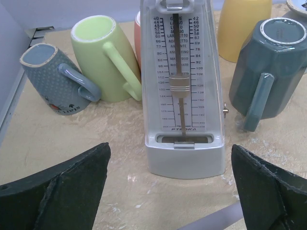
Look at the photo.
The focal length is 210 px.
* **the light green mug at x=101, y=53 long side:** 4.7 in.
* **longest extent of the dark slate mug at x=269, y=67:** 5.0 in.
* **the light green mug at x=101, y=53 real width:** 2.9 in.
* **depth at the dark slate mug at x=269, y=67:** 8.6 in.
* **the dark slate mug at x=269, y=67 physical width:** 3.1 in.
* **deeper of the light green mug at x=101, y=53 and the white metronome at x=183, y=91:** The light green mug.
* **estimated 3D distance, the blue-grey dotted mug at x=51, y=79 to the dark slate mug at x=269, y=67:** 10.3 in.
